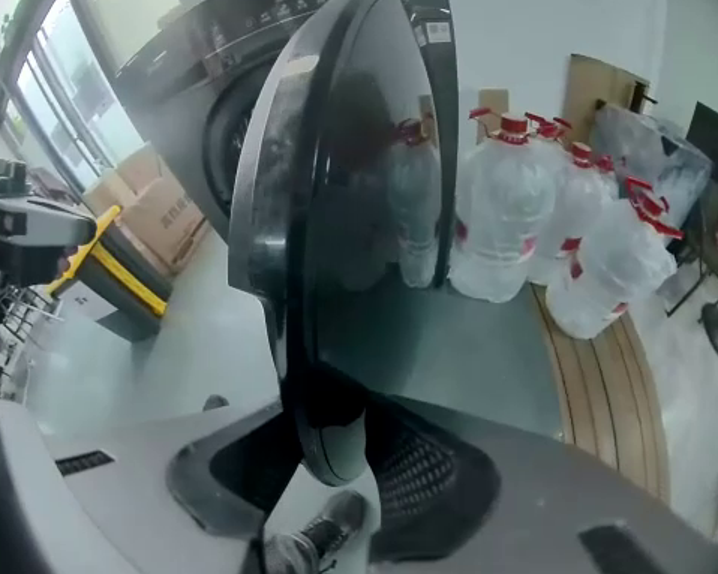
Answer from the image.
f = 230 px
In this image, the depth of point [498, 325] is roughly 681 mm.
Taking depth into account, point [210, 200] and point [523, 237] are 763 mm apart.
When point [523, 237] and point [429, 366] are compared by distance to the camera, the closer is point [523, 237].
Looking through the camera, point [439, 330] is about 703 mm away.
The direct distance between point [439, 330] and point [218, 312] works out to 907 mm.
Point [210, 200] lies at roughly 431 mm from the camera.
